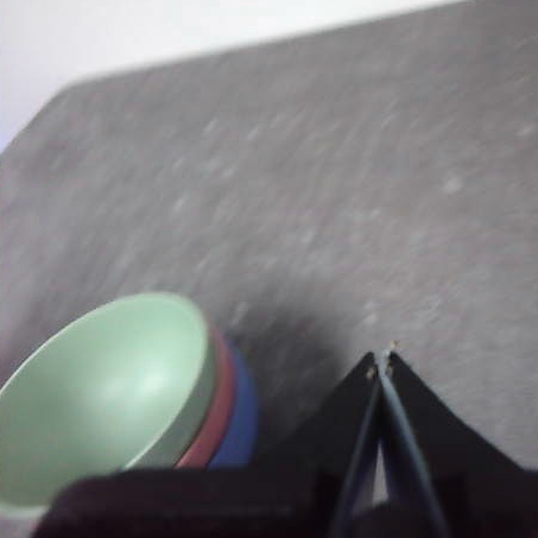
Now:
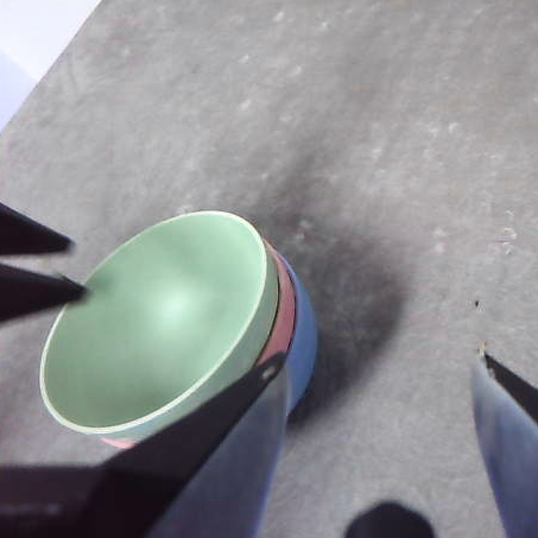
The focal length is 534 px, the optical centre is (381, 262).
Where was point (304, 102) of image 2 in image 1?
[237, 199]
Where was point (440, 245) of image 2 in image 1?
[371, 316]
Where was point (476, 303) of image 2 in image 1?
hidden
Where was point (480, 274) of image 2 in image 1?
[410, 340]
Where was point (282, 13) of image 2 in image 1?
[213, 124]
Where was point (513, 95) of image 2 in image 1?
[426, 184]
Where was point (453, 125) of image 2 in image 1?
[375, 212]
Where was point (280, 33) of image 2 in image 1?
[212, 141]
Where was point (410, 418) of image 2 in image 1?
hidden
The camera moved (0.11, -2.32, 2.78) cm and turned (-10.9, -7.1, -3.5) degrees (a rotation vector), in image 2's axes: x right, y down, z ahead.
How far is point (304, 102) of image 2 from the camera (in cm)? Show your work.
Match in image 1: (237, 199)
Lens distortion: small
With the camera's turn undone = (237, 199) rotated by (10.9, 7.1, 3.5) degrees = (309, 88)
Parallax in y = 88 - 102 = -14 px
Pixels from centre = 88 - 262 = -174 px
Depth = (focal length · move down - pixels from centre · move ahead) / parallax = (534 · (-2.32) - (-174) · 2.78) / (-14) = (-1238.88 - (-483.72)) / (-14) = -755.16 / (-14) = 53.9 cm
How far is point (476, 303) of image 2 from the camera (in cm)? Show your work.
Match in image 1: hidden, so can't triangulate
Depth ≈ 36.3 cm
